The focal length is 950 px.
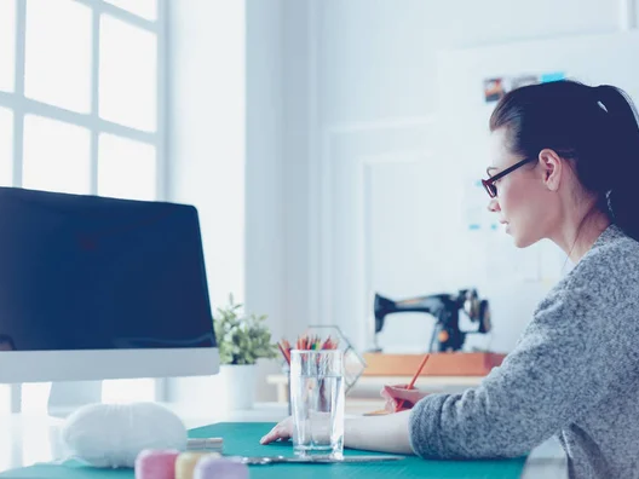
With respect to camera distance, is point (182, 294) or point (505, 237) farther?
point (505, 237)

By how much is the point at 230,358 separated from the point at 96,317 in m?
0.61

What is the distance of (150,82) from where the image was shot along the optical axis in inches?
143

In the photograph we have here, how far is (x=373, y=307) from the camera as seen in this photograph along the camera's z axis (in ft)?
10.8

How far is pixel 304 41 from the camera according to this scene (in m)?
3.92

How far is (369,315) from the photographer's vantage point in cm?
368

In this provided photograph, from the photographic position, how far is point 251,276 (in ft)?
11.7

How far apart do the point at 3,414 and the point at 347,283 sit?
6.31ft

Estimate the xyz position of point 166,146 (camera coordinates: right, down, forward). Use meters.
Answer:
(-0.59, -0.36, 3.68)

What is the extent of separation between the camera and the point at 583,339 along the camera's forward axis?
1.16 meters

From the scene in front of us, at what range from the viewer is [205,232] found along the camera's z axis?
142 inches

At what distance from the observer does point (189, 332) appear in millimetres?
1961

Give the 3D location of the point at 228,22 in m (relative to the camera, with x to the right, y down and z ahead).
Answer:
(-0.35, -0.83, 3.66)

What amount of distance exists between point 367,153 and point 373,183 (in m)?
0.12

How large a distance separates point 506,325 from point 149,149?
148cm

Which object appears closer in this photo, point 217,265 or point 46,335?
point 46,335

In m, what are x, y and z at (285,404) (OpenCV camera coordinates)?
(-0.09, 0.41, 2.35)

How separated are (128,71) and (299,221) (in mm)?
894

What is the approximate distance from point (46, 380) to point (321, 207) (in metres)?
2.23

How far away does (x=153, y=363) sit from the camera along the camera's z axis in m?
1.86

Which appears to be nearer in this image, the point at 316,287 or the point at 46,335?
the point at 46,335
